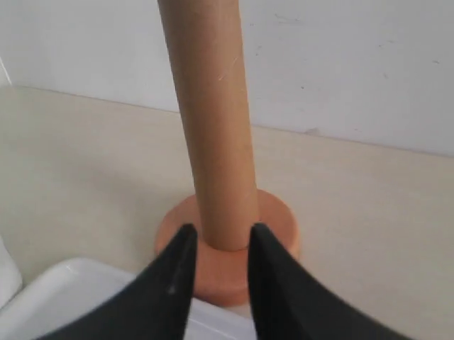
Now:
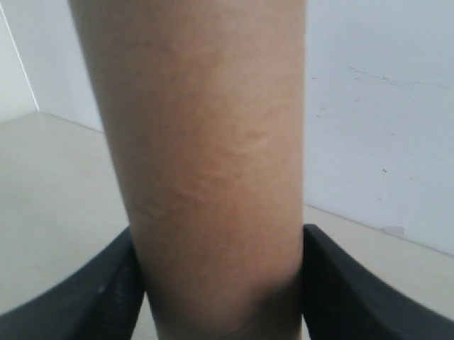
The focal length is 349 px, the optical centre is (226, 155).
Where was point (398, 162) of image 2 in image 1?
[310, 79]
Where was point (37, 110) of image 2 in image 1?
[10, 84]
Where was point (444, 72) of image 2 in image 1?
[330, 12]
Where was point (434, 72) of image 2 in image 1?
[325, 12]
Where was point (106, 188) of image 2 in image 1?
[93, 131]
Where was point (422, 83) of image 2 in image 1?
[319, 21]
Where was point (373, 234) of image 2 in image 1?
[299, 136]
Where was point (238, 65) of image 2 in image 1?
out of view
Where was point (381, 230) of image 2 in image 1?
[304, 133]
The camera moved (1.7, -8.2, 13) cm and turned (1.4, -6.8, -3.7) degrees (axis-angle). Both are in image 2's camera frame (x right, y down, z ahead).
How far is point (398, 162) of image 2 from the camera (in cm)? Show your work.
In image 1: (310, 79)
Lens distortion: small
Corrected for the turn = (310, 79) rotated by (-1.4, 6.8, 3.7) degrees = (359, 92)
Disparity in y = 92 - 162 = -70 px
Pixels from centre = 92 - 155 = -63 px
Depth = (focal length * move down - pixels from centre * move ahead) / disparity = (349 * (-8.2) - (-63) * 13) / (-70) = (-2861.8 - (-819)) / (-70) = -2042.8 / (-70) = 29.2 cm
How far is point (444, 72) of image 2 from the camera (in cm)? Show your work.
In image 1: (330, 12)
Lens distortion: small
Corrected for the turn = (330, 12) rotated by (-1.4, 6.8, 3.7) degrees = (385, 24)
Disparity in x = 385 - 444 = -59 px
Pixels from centre = 385 - 226 = 159 px
Depth = (focal length * move right - pixels from centre * move ahead) / disparity = (349 * 1.7 - 159 * 13) / (-59) = (593.3 - 2067) / (-59) = -1473.7 / (-59) = 25.0 cm
